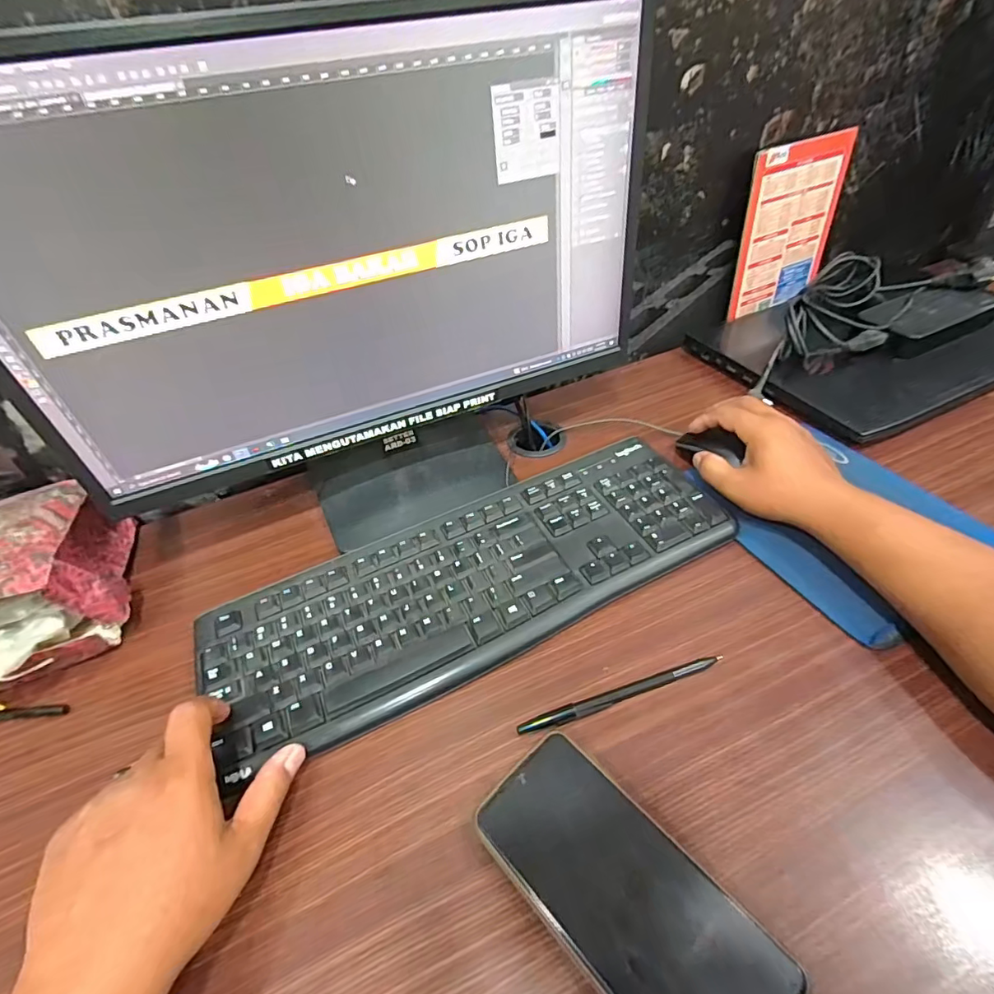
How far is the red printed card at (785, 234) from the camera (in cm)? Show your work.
Edge pixels: (857, 127), (727, 319)
Real span ≈ 29.5 cm
Apparent span = √((857 − 727)² + (319 − 127)²) = 232 px
Focal length ≈ 500 px
Depth = focal length × real span ÷ apparent span = 500 × 29.5 ÷ 232 = 63.6 cm
